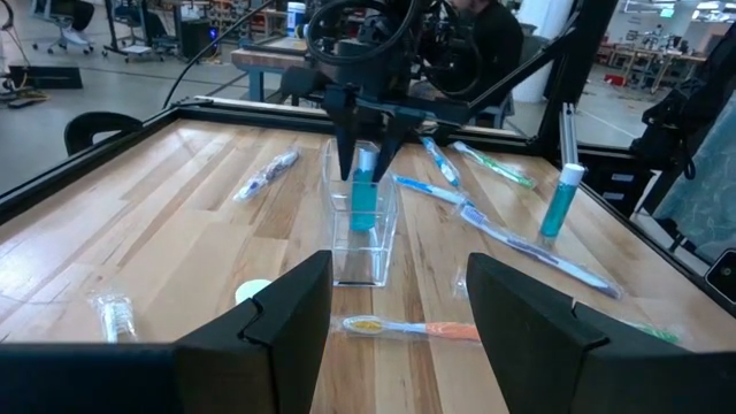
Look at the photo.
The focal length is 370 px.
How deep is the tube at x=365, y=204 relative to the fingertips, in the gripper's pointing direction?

28.5 cm or so.

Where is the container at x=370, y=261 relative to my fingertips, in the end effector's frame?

You'd move 1.1 cm to the left, 12.4 cm down and 24.4 cm forward.

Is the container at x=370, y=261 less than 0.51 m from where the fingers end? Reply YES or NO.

YES

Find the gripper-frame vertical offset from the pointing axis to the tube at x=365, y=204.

The gripper's vertical error to the tube at x=365, y=204, expressed in its own frame, is 7.6 cm down.

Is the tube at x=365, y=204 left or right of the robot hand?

Left!

